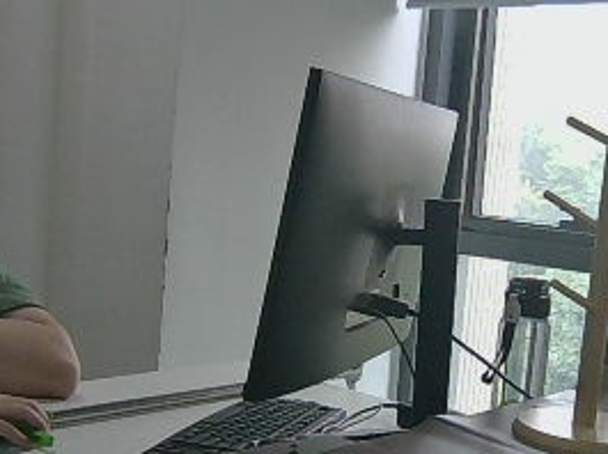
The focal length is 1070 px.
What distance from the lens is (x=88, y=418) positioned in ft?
4.74

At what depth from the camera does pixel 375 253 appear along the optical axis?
1221 mm

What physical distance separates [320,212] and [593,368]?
1.111ft

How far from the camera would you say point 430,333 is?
3.928 ft

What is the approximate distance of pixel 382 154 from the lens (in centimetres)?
117.8

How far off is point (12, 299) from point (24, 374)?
0.454 feet

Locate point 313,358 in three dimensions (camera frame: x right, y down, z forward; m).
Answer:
(0.010, 0.138, 1.113)

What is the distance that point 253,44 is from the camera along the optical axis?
2.62 m

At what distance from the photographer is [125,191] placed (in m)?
2.54

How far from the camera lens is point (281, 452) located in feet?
3.60

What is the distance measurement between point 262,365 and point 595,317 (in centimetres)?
36.2

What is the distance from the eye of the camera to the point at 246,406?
1.50 meters

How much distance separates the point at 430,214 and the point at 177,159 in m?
1.33

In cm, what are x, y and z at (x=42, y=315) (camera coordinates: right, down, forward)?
(-37.6, 12.9, 157.8)

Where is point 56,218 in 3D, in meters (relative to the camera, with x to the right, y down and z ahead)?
(-0.603, -0.017, 2.684)

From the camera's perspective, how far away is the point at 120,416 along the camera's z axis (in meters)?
1.47
